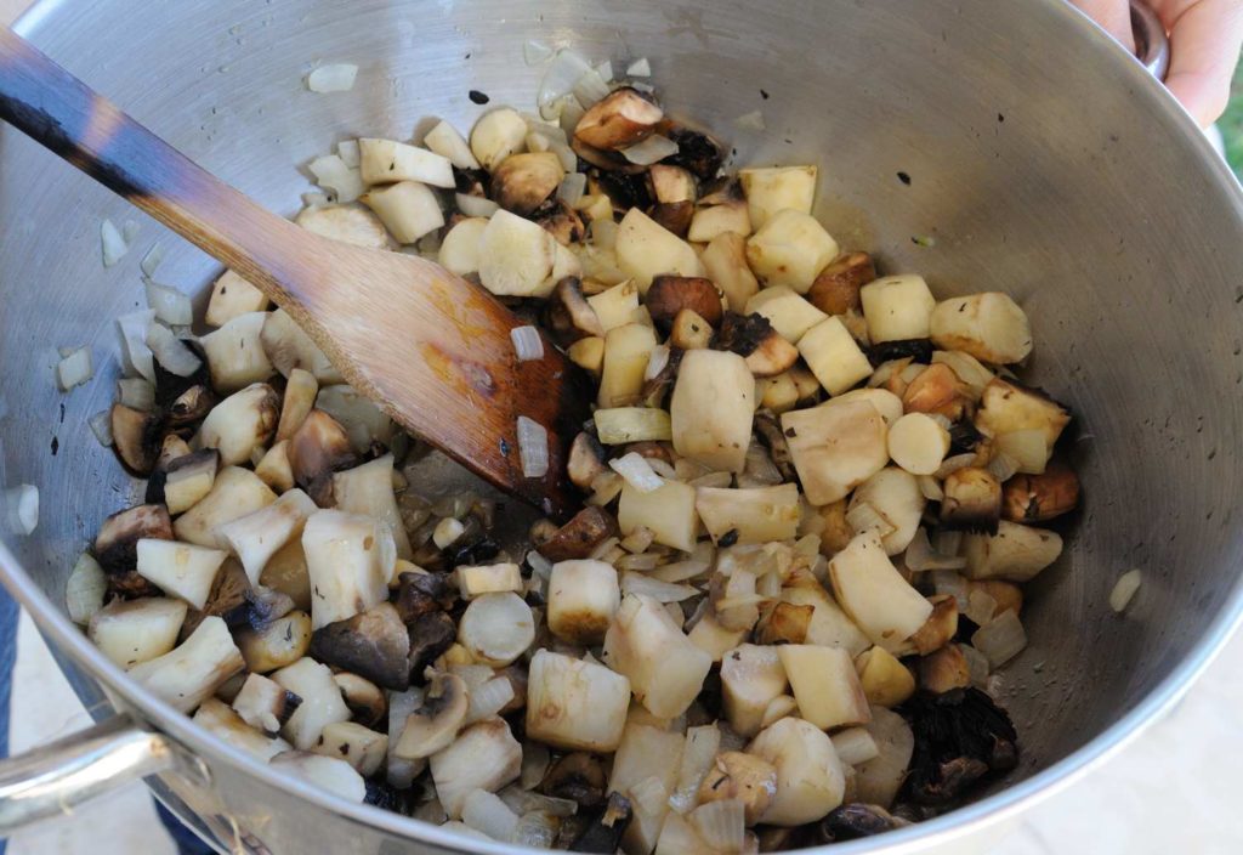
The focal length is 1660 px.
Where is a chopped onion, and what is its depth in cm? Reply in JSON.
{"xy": [656, 587], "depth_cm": 38.8}
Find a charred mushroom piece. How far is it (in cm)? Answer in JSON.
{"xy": [957, 743], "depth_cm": 36.0}
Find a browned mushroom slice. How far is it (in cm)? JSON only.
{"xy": [367, 646], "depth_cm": 35.7}
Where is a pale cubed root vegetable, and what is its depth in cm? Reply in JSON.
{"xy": [656, 656], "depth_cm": 35.9}
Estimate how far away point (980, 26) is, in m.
0.400
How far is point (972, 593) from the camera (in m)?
0.398
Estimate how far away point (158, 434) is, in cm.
40.2
